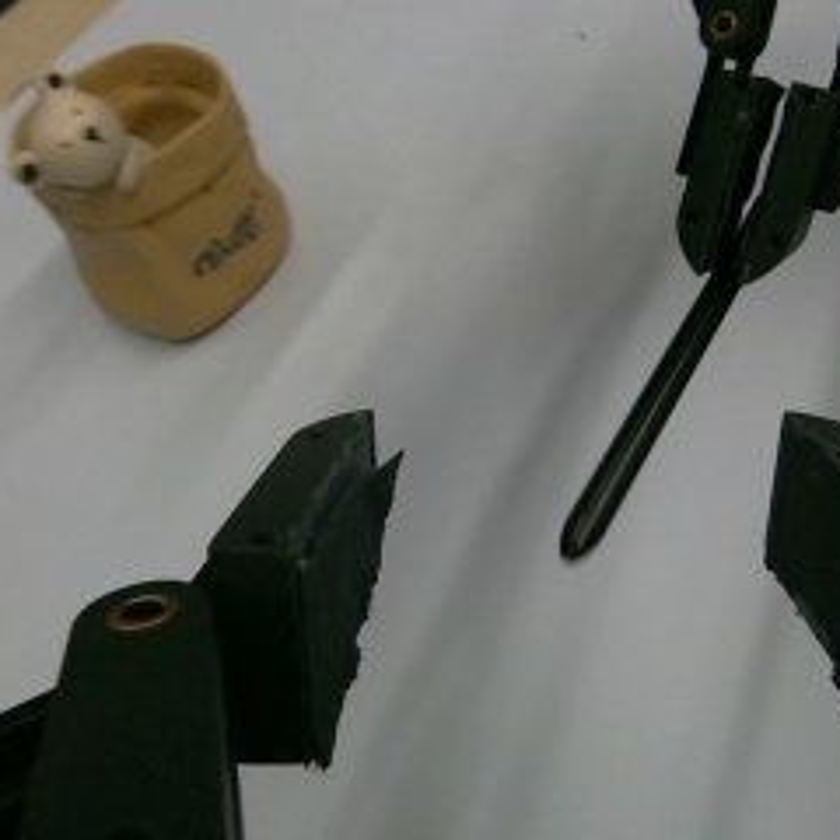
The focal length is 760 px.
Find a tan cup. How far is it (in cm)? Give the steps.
Position in the image: (176, 218)
Endpoints: (86, 65), (225, 316)
Span in pixels = sqrt((225 - 86)^2 + (316 - 65)^2) = 287 px
Physical span ≈ 10.1 cm
Depth = focal length * physical span / span in pixels = 760 * 10.1 / 287 = 26.7 cm
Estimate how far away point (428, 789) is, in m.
0.219
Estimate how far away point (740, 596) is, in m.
0.241
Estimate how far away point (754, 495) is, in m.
0.259
